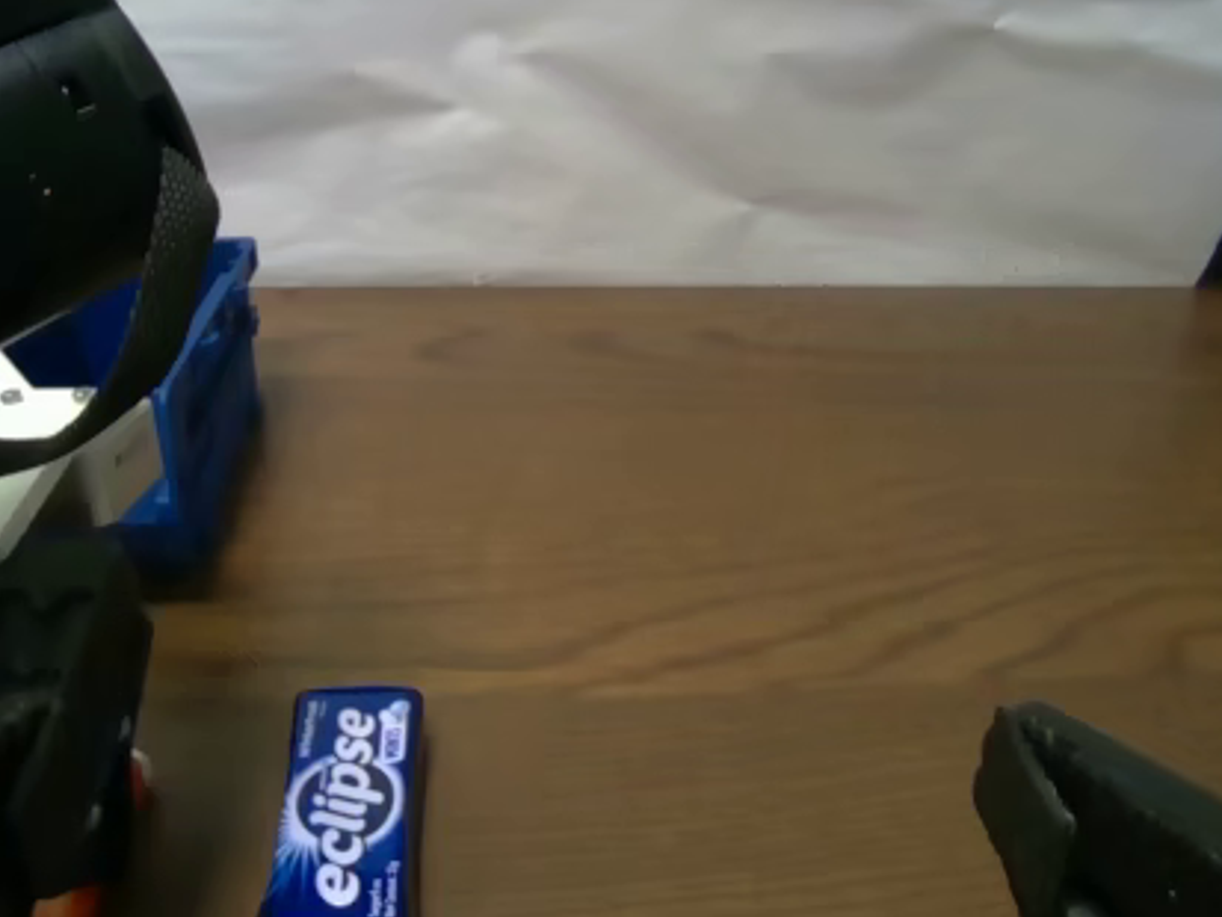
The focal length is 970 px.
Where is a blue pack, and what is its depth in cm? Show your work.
Location: (344, 880)
Edge pixels: (284, 805), (414, 810)
Size in pixels = √((414 - 284)² + (810 - 805)²) = 130 px
True size ≈ 3.5 cm
Depth = focal length · true size / size in pixels = 970 · 3.5 / 130 = 26.1 cm
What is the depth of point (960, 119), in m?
0.590
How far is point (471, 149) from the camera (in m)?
0.569
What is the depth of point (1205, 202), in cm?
63.0
